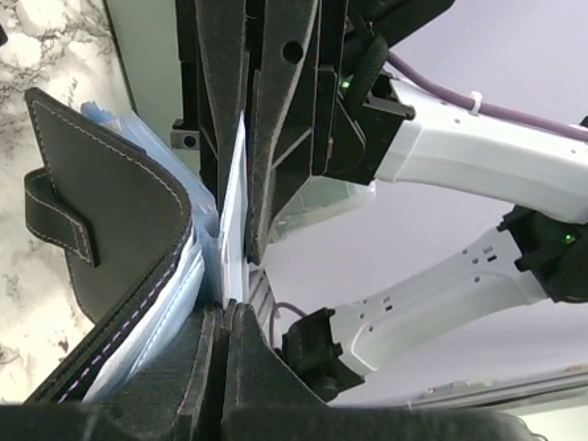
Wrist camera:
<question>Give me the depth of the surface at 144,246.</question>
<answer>~5.7in</answer>
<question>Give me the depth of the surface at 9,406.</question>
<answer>~1.3in</answer>
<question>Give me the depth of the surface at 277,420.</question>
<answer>~1.3in</answer>
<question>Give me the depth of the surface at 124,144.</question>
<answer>~5.4in</answer>
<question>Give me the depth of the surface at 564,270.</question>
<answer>~16.8in</answer>
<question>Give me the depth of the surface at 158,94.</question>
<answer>~20.5in</answer>
